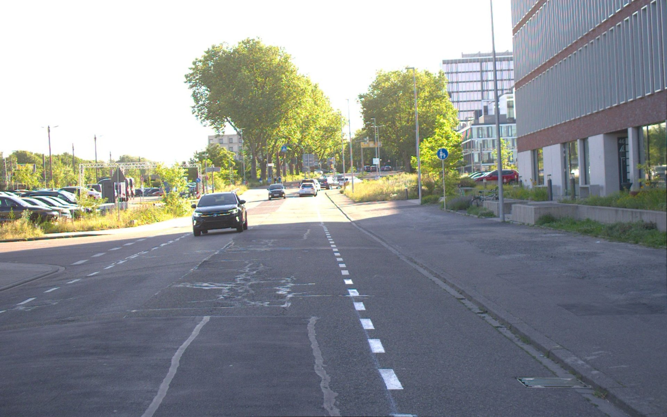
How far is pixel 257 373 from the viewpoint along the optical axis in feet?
31.0

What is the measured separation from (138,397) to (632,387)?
362 centimetres

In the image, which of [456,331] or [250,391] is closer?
[250,391]

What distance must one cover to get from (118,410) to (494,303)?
7679 mm

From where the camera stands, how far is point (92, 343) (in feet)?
37.9

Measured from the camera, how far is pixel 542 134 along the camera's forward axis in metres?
69.2

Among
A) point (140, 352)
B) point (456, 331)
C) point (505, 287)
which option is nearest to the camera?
point (140, 352)

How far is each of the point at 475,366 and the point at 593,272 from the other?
27.7 ft

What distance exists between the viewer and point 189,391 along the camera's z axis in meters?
8.64

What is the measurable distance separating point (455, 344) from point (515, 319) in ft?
6.95

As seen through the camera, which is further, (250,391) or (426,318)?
(426,318)

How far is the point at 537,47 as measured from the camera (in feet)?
228

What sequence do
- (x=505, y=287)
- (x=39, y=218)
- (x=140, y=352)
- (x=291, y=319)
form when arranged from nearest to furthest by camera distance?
1. (x=140, y=352)
2. (x=291, y=319)
3. (x=505, y=287)
4. (x=39, y=218)

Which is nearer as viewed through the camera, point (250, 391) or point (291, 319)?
point (250, 391)

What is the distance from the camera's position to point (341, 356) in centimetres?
1069

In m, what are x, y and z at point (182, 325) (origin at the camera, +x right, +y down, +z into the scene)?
(-1.59, 1.28, 12.74)

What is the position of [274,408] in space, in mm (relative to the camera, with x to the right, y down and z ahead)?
(-379, 1367, 8010)

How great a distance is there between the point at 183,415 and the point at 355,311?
21.4ft

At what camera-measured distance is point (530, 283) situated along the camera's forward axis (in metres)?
16.8

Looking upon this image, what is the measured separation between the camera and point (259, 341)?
11354 mm

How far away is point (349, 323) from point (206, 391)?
4458mm

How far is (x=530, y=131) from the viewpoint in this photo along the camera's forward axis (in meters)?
73.9

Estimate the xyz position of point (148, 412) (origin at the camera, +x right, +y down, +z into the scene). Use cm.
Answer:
(-121, 137, 790)
